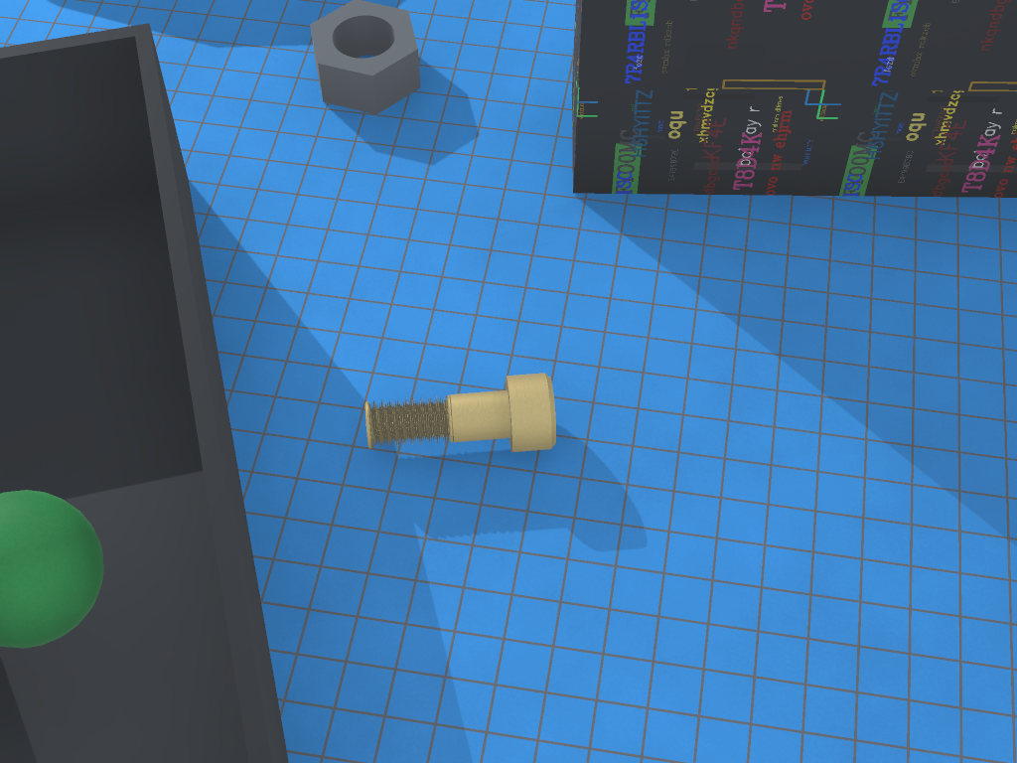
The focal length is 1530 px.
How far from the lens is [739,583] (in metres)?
0.471

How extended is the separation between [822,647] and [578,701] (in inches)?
2.99

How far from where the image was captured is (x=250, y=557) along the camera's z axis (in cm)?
45.9

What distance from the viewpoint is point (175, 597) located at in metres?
0.465

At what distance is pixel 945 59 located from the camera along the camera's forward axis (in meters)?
0.509

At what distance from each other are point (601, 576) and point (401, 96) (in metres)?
0.221

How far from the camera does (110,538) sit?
47.7cm

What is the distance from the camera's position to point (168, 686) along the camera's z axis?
44.8 centimetres

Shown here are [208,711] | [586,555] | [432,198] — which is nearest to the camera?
[208,711]

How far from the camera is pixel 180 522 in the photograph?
0.480 meters

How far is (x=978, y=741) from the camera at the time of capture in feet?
1.445

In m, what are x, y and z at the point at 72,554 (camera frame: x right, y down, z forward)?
(-0.116, 0.046, 0.405)

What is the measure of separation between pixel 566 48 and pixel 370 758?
0.304m

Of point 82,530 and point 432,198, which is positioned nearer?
point 82,530

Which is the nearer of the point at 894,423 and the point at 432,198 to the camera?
the point at 894,423

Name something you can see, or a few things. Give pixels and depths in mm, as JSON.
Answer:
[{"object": "nut", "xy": [365, 39], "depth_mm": 602}]

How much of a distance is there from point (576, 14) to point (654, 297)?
0.106 metres

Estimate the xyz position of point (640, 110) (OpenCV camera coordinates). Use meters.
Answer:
(0.046, -0.094, 0.530)
